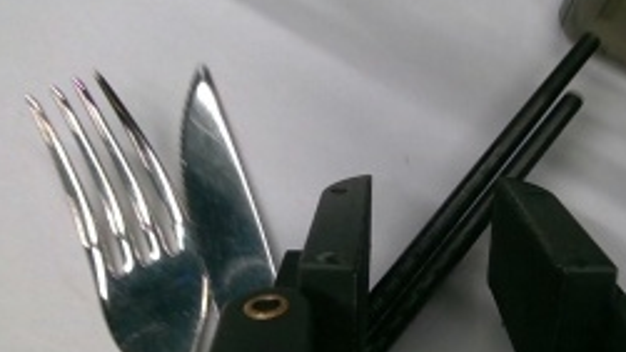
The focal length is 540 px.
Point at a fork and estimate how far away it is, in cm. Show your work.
Pixel: (148, 273)
Opposite edges: (81, 243), (181, 207)
Span in the image = sqrt((181 - 81)**2 + (243 - 207)**2) = 106 px
True span ~ 2.5 cm
Depth = focal length * true span / span in the image = 540 * 2.5 / 106 = 12.7 cm
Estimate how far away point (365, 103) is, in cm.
13.3
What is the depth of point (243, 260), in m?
0.12
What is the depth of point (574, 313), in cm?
6.9
